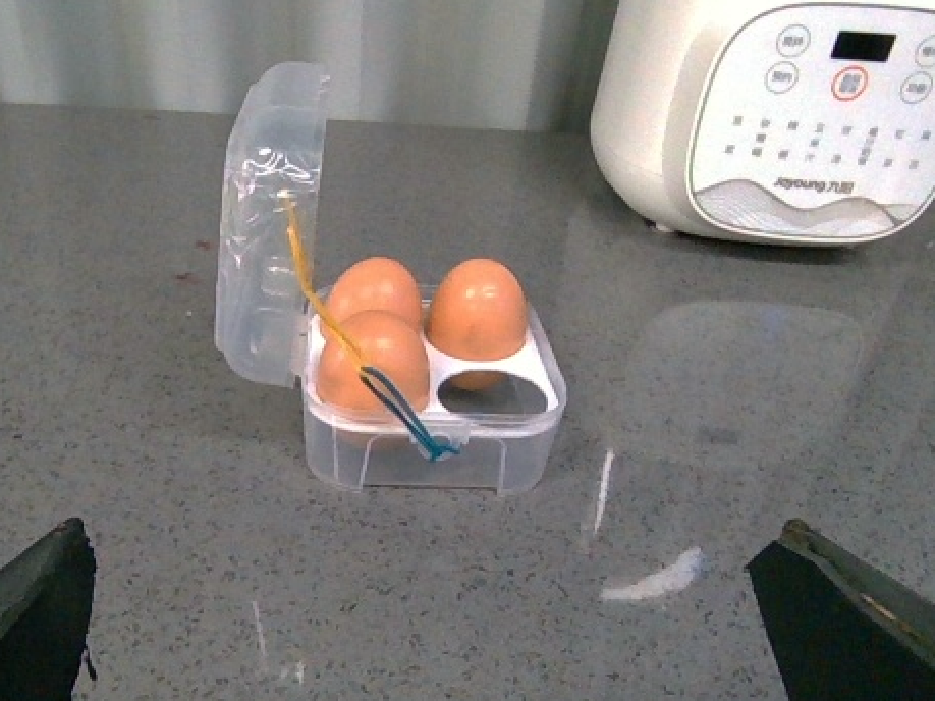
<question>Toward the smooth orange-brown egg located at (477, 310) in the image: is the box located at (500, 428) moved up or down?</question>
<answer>Up.</answer>
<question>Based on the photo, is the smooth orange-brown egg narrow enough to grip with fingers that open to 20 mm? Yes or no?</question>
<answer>No.</answer>
